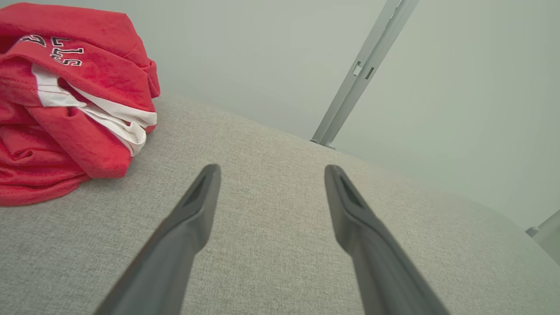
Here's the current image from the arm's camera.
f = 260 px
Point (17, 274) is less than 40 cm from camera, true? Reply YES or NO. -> YES
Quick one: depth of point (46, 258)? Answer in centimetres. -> ~16.3 cm
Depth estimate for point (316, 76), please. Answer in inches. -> ~26.7 in
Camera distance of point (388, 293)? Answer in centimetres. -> ~6.3 cm
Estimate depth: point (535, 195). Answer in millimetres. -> ~957 mm
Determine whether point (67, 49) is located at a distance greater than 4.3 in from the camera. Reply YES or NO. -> YES
